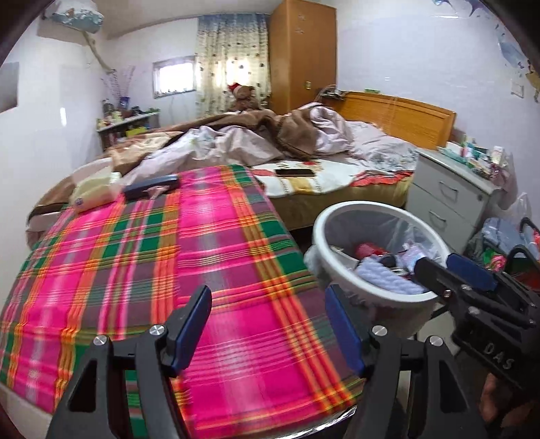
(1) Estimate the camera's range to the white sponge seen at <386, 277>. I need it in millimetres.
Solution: 254 mm
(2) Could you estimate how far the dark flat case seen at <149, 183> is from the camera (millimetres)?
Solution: 416 mm
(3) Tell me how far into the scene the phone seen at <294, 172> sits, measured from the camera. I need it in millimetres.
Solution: 828 mm
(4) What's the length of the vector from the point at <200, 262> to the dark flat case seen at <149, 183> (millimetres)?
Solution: 281 mm
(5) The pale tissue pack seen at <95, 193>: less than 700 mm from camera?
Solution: Yes
